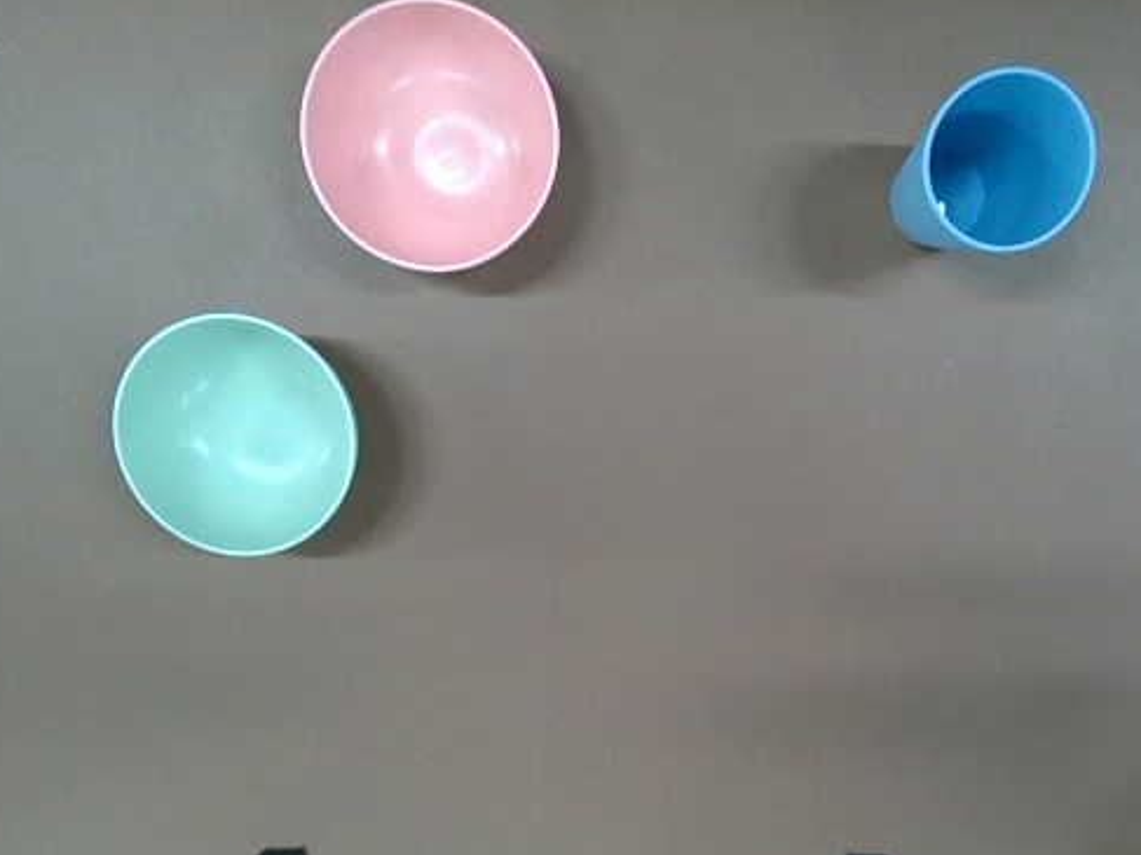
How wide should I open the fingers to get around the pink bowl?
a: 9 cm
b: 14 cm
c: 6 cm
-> b
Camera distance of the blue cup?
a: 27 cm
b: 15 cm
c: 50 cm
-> c
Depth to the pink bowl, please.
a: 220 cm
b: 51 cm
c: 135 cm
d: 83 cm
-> b
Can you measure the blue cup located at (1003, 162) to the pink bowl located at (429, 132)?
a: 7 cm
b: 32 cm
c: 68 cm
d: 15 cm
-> b
